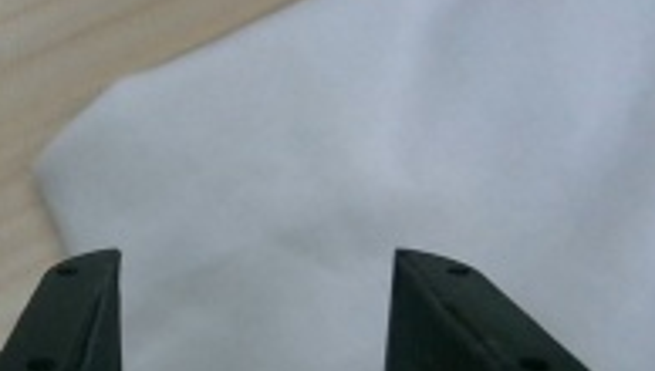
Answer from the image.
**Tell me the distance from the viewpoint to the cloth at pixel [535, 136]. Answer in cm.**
17 centimeters.

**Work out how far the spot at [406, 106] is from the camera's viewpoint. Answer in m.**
0.17 meters.

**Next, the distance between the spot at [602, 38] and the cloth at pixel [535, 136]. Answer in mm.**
31 millimeters.

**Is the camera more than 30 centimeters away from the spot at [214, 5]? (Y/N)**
N.

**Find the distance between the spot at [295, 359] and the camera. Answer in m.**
0.14 meters.

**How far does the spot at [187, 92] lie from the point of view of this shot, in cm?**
16 centimeters.

